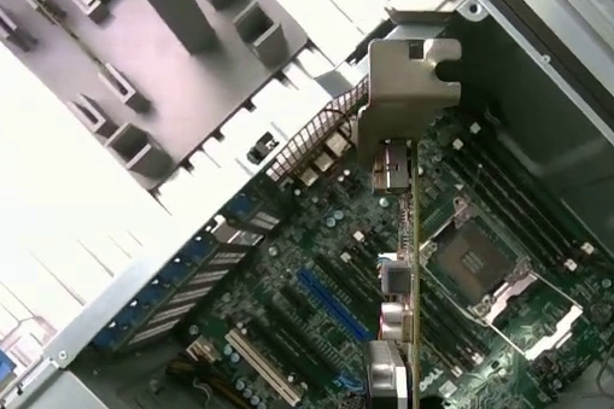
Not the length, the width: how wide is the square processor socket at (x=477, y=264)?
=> It measures about 5.8cm.
